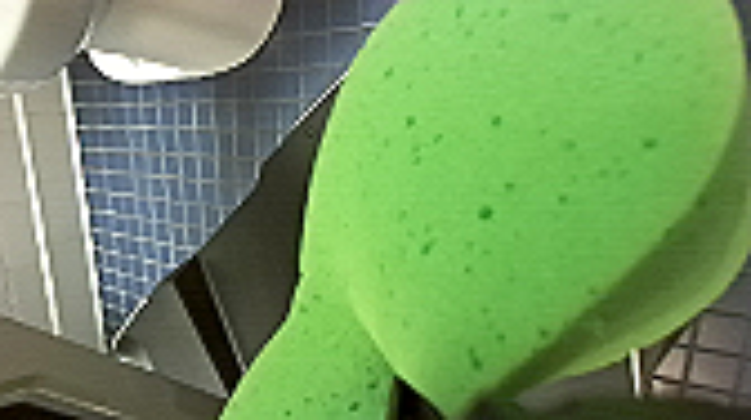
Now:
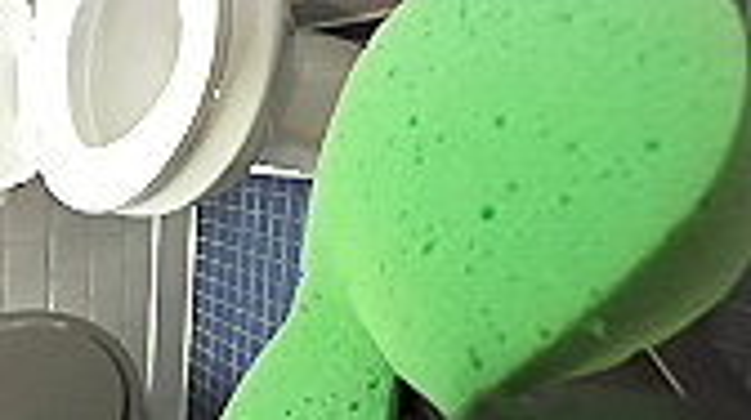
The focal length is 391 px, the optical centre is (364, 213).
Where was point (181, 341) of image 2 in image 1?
[87, 288]
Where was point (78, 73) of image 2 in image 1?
out of view
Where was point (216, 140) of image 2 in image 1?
out of view
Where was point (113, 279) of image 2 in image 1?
out of view
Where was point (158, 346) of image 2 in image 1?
[59, 293]
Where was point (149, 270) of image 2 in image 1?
[29, 209]
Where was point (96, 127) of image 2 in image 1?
out of view
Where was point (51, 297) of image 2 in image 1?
out of view
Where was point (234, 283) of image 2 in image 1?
[133, 212]
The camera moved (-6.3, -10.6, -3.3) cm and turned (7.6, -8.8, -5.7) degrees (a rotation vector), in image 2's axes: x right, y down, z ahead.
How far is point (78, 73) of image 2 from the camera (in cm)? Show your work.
Match in image 1: out of view, so can't triangulate
Depth by eye ~ 57.3 cm
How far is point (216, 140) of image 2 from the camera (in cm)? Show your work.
Match in image 1: out of view, so can't triangulate
Depth by eye ~ 39.8 cm
